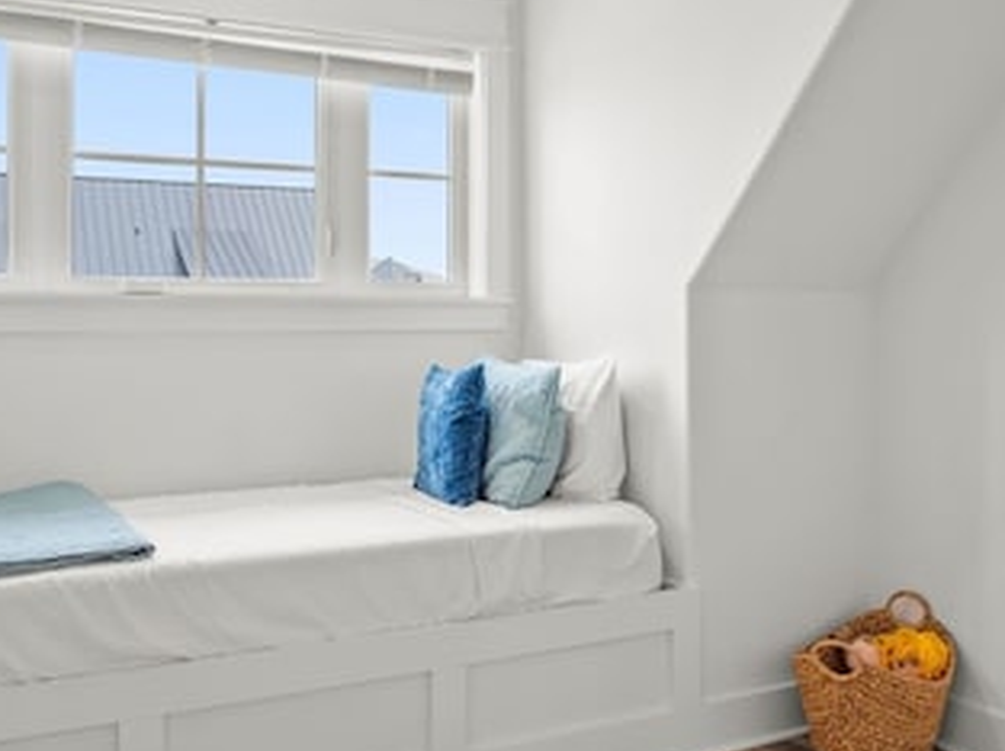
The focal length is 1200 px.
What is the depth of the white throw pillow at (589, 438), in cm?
310.9
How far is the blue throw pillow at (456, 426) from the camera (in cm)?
305.7
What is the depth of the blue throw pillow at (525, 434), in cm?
305.5
